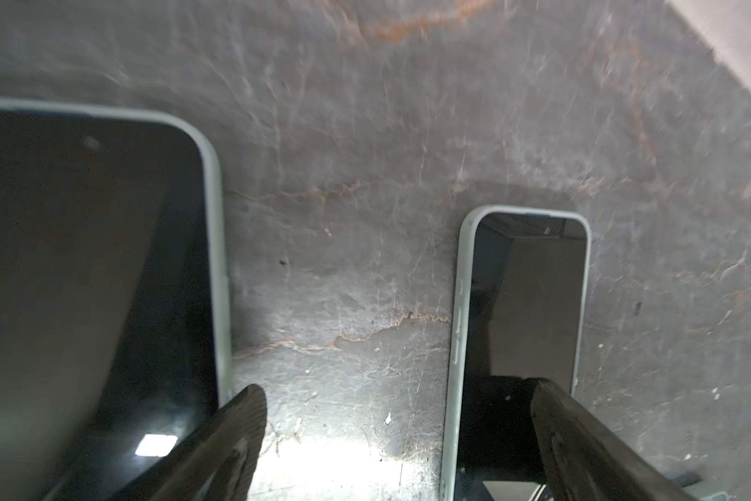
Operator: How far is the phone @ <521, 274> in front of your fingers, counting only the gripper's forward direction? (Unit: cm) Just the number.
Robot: 5.5
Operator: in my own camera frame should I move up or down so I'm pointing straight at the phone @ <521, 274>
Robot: up
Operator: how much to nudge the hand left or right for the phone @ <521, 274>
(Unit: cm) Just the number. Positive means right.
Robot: 6.0
